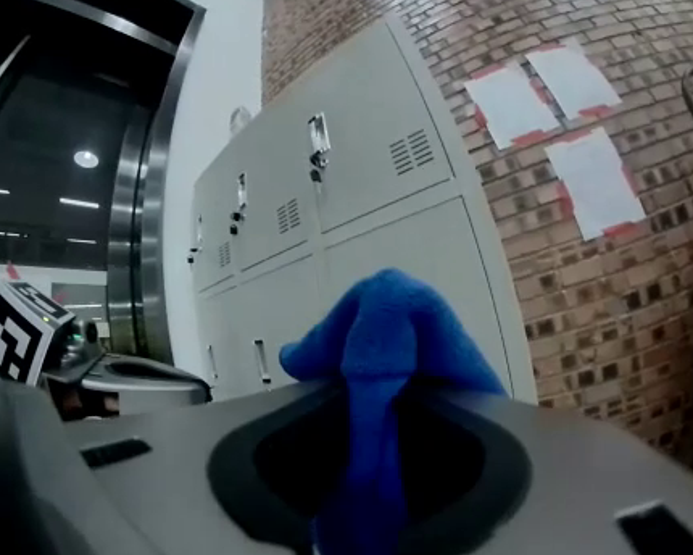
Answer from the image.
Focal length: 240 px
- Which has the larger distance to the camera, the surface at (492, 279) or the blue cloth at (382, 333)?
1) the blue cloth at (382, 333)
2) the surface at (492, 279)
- 2
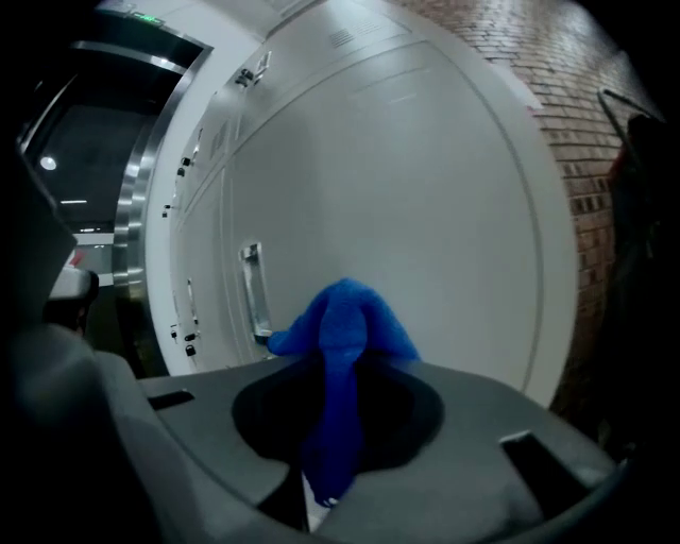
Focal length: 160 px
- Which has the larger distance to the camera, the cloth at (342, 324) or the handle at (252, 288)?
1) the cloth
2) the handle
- 2
